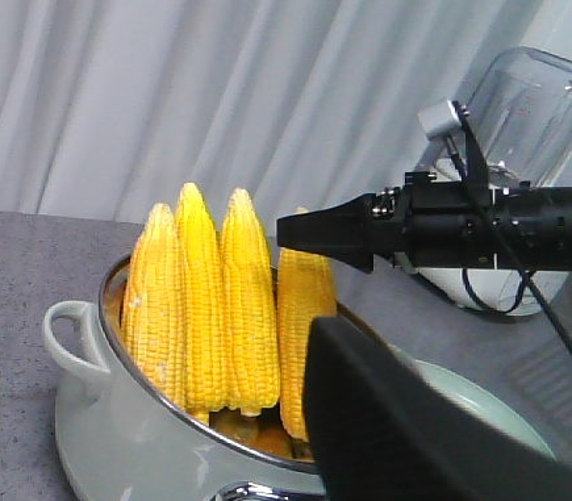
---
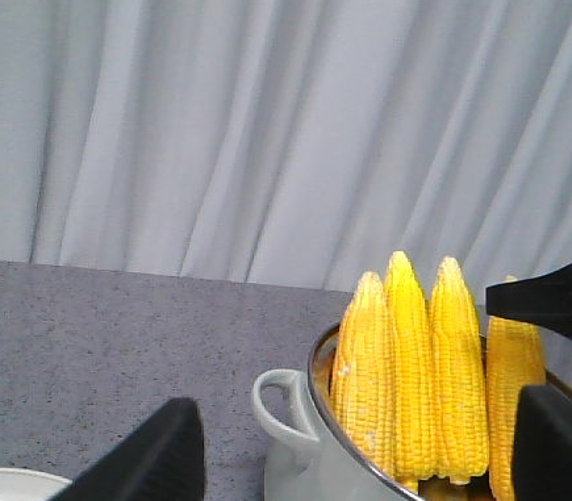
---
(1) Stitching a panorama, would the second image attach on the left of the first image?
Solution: Yes.
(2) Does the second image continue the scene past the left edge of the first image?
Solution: Yes.
